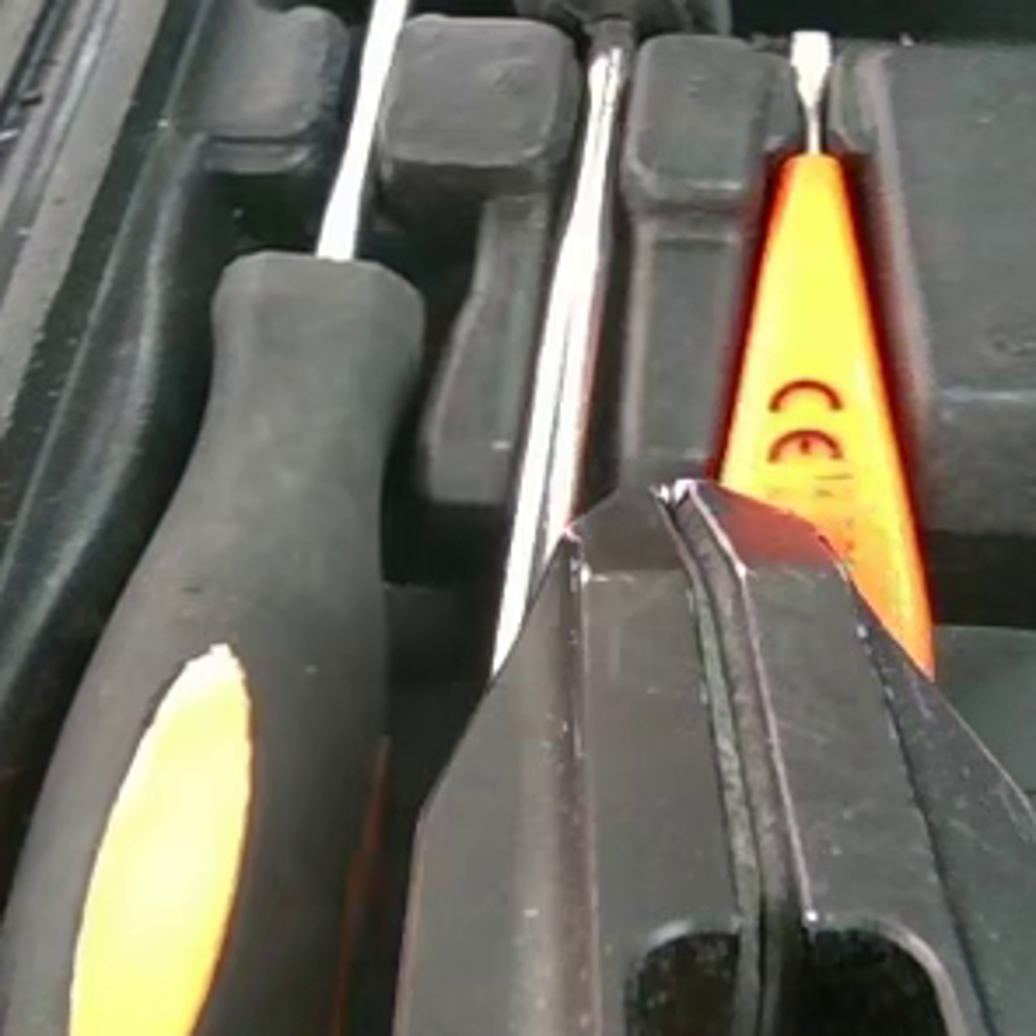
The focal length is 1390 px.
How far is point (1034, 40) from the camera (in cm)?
15.2
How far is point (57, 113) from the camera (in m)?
0.12
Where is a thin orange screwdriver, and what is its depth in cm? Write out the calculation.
Pixel: (799, 372)
Edges: (736, 376), (880, 350)
Apparent size = √((880 − 736)² + (376 − 350)²) = 146 px
True size ≈ 1.2 cm
Distance from the camera = focal length × true size / apparent size = 1390 × 1.2 / 146 = 11.4 cm
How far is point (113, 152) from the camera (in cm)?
11.8
